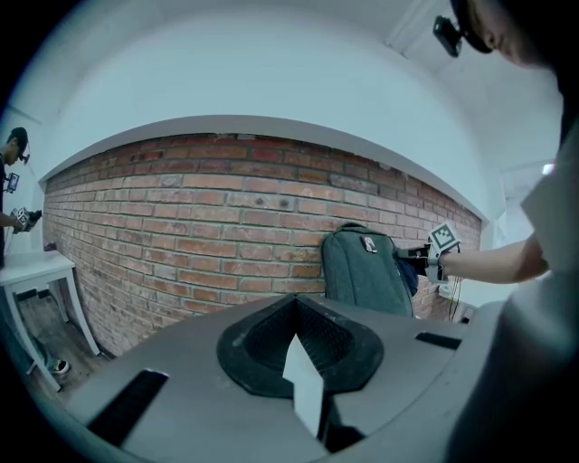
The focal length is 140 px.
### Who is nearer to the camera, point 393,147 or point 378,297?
Point 378,297

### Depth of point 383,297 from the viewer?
27 cm

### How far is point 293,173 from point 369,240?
35 cm

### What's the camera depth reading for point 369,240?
42 cm

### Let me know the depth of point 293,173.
47 cm

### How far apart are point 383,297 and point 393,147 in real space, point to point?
49 cm

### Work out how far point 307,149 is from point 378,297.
53 cm

